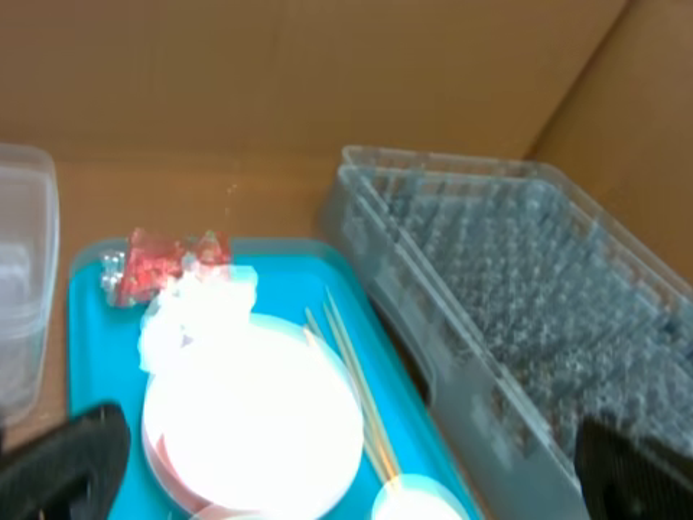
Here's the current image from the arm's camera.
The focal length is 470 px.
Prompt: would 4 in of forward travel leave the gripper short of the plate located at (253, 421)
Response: Yes

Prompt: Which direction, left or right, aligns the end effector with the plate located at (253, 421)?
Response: Left

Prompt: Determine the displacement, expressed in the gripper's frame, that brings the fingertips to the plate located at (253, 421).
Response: 3.4 in to the left / 9.2 in down / 9.2 in forward

